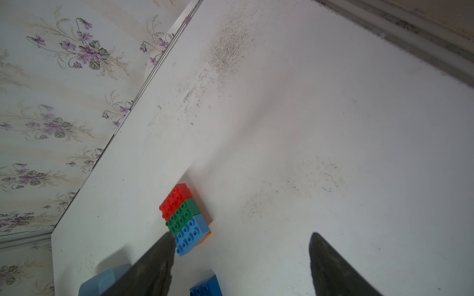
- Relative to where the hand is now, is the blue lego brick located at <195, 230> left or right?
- left
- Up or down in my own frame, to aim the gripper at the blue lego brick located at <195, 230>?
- down
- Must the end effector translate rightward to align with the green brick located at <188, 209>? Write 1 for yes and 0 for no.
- 0
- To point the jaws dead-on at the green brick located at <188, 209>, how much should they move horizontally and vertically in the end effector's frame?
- 3.4 in left / 5.0 in down
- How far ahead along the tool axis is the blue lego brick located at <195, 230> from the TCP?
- 4.7 in
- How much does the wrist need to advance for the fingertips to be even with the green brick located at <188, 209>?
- 5.8 in
